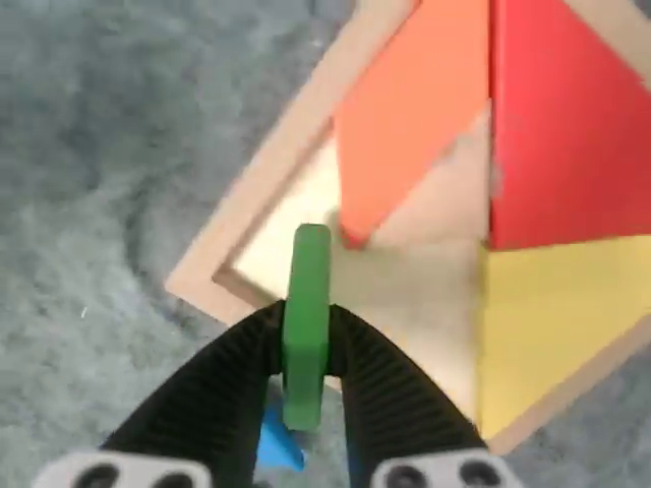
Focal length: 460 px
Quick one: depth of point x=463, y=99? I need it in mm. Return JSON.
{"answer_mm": 113}
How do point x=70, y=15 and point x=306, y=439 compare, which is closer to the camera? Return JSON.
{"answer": "point x=70, y=15"}
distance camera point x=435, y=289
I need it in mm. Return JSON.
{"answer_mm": 135}
